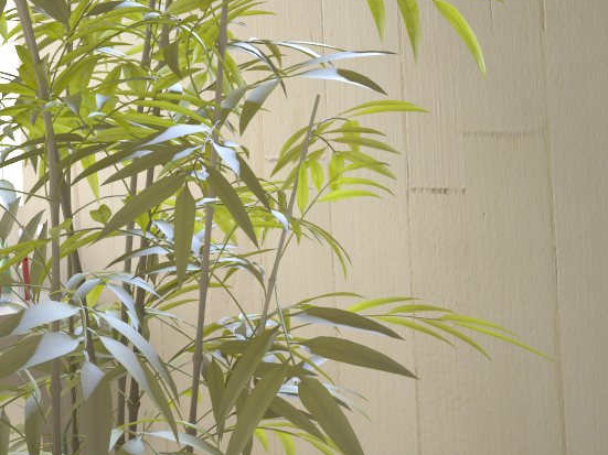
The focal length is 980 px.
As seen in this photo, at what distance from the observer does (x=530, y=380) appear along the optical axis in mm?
1335

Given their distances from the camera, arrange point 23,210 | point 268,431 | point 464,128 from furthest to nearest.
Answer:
point 23,210, point 268,431, point 464,128

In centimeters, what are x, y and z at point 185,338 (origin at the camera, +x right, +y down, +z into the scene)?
(-23, 22, 200)

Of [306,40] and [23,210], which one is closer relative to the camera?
[306,40]

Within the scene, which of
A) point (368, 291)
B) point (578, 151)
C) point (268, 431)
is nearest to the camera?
point (578, 151)

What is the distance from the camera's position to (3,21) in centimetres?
119

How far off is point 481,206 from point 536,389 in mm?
256

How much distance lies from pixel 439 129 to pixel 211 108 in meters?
0.44

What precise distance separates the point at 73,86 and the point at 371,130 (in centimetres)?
34

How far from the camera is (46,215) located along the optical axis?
8.02 feet

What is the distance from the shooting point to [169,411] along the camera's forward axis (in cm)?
78

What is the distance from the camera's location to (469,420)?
1.43 m

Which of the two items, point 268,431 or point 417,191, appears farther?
point 268,431

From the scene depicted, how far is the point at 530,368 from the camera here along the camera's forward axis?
133 centimetres

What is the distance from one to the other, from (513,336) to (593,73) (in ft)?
1.25

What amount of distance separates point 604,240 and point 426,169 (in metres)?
0.31

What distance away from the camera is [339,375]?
1642mm

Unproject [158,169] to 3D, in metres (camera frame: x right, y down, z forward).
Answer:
(-0.30, -0.12, 2.03)

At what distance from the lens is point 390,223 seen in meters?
1.52

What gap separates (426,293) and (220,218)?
1.16 feet

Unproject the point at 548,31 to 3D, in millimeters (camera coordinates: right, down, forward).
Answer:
(321, -256, 1247)

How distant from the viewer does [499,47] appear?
4.31 ft

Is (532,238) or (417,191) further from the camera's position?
(417,191)
